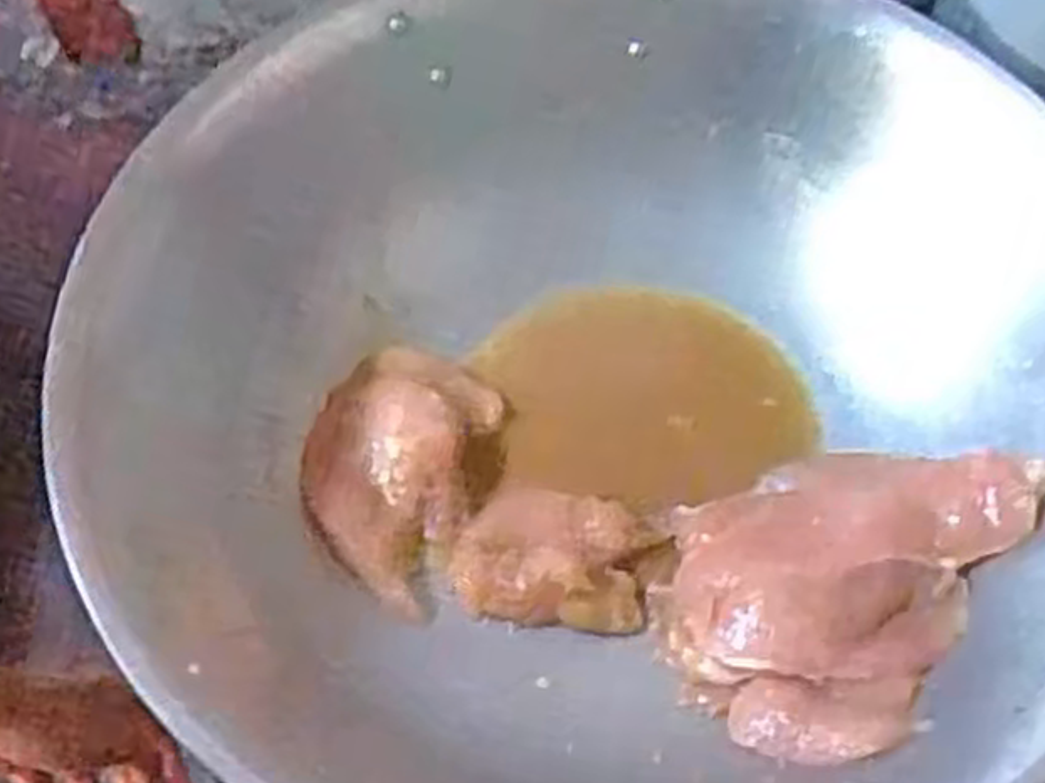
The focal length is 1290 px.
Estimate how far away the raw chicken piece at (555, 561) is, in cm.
57.1
